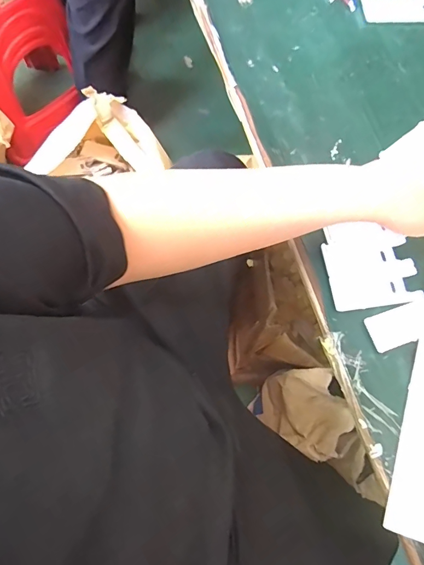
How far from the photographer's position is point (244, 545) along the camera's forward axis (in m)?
0.48

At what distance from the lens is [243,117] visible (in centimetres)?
51.9

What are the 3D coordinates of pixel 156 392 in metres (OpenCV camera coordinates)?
(-0.055, 0.110, 0.377)

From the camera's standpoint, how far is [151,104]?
1.33m

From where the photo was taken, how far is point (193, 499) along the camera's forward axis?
340 millimetres

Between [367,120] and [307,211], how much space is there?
24.0 cm

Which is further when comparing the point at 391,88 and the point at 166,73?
the point at 166,73

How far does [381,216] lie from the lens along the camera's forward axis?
1.220ft

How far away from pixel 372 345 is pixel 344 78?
36.2 cm

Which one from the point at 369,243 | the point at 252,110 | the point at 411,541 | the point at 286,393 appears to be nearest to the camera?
the point at 411,541

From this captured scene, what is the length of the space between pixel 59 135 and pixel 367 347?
66.5 centimetres

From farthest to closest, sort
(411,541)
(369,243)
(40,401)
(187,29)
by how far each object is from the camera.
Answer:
(187,29), (369,243), (411,541), (40,401)

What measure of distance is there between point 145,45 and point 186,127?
1.326 feet

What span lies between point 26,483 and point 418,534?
0.36m

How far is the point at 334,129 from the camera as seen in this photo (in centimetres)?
50.7

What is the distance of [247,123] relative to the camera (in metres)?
0.52

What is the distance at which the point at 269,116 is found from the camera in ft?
1.66

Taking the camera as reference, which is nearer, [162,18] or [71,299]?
[71,299]

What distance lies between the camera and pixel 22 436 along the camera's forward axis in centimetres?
20.3

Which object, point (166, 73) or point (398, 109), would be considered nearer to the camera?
point (398, 109)

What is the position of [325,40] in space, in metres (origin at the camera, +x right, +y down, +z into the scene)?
(0.158, -0.334, 0.560)

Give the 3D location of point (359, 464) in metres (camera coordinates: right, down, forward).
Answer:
(0.214, 0.267, 0.550)

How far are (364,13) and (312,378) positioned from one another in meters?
0.53
